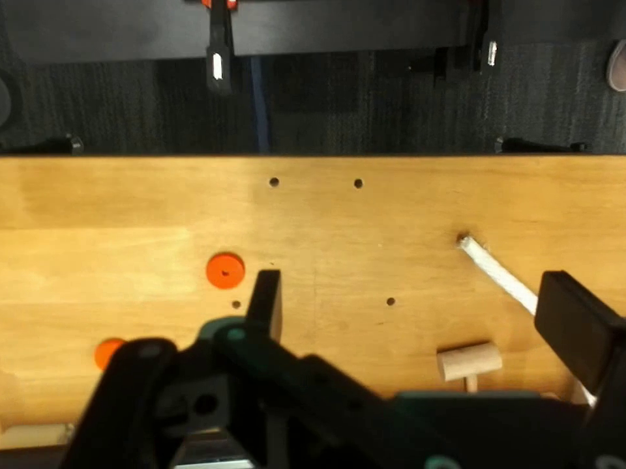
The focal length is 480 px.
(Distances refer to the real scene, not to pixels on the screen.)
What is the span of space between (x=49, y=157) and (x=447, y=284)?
0.404 metres

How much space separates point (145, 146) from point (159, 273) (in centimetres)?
75.2

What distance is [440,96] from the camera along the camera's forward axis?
3.893 feet

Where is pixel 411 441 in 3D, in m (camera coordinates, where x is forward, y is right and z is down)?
(0.073, 0.015, 0.032)

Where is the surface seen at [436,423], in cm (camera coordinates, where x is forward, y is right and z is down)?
(8.5, 2.2, 3.4)

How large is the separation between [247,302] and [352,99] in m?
0.800

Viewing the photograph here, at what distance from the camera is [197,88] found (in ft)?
3.652

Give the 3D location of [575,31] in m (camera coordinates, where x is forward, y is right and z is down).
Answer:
(0.440, 0.243, -0.188)

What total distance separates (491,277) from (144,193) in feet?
1.172

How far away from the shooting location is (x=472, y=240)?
0.479m

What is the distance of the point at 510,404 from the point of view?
0.094m

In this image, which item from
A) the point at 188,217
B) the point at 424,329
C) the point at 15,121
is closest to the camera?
the point at 188,217

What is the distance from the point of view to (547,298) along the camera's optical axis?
0.507 feet

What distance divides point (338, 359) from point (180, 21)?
1.197 ft

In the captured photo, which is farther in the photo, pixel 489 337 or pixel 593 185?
pixel 489 337

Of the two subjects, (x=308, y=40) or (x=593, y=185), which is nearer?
(x=308, y=40)

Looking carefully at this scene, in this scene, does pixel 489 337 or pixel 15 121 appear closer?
pixel 489 337

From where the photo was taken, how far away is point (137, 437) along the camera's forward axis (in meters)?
0.083

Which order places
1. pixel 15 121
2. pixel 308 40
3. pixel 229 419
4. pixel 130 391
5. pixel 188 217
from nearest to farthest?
pixel 130 391
pixel 229 419
pixel 308 40
pixel 188 217
pixel 15 121

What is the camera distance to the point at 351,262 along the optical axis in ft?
1.594

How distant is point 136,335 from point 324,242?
0.217 m

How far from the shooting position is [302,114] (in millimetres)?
1168

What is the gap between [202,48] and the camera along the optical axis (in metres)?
0.432
